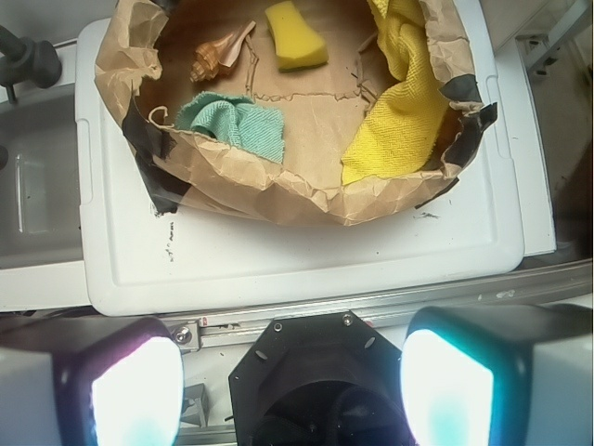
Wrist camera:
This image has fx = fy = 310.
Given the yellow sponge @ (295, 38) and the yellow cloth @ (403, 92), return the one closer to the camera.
The yellow cloth

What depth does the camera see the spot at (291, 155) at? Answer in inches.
11.0 inches

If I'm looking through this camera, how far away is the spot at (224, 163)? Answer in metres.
0.173 metres

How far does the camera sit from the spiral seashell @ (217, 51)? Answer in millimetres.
273 millimetres

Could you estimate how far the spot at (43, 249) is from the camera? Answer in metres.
0.292 metres

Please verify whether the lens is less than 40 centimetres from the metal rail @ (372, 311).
Yes

